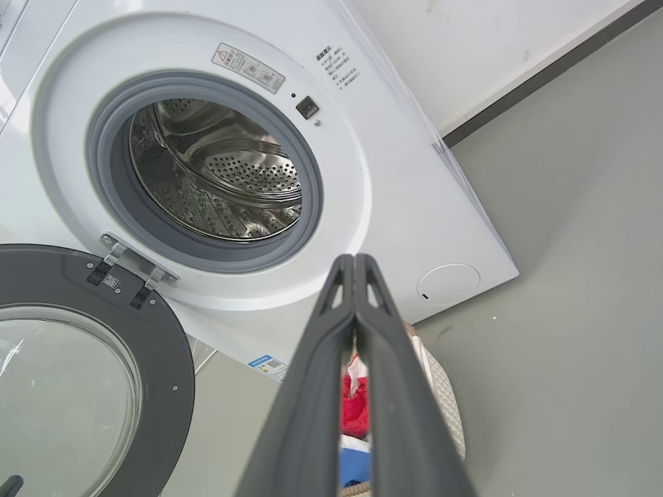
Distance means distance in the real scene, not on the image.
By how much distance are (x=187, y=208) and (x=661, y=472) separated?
0.92 metres

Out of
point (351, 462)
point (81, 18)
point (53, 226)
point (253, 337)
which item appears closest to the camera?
point (81, 18)

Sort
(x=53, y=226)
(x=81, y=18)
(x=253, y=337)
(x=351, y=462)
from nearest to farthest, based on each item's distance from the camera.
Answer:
(x=81, y=18), (x=351, y=462), (x=53, y=226), (x=253, y=337)

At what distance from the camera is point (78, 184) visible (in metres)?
0.53

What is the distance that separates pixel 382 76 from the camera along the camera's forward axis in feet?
1.28

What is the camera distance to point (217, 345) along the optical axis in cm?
75.3

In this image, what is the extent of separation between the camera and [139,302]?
58.7 centimetres

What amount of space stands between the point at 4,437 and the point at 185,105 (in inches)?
26.82

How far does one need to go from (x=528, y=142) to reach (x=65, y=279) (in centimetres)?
100.0

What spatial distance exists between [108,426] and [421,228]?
0.56m

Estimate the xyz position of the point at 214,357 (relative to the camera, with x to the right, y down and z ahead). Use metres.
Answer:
(-0.429, 0.395, 1.270)

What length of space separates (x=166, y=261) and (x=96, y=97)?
28.2cm

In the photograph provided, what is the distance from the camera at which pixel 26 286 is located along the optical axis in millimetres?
492

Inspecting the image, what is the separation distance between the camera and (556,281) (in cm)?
57.1

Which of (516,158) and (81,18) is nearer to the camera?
(81,18)

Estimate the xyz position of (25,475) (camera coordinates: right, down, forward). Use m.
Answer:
(-0.394, 0.294, 0.440)

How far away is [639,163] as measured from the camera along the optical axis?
594 mm

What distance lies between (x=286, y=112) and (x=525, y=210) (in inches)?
21.92

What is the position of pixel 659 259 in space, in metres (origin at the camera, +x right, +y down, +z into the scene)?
(0.494, 0.016, 0.479)

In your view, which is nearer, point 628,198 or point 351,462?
point 351,462

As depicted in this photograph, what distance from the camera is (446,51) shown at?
0.88 metres

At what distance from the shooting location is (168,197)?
66.3 centimetres

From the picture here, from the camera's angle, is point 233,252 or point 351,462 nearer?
point 351,462
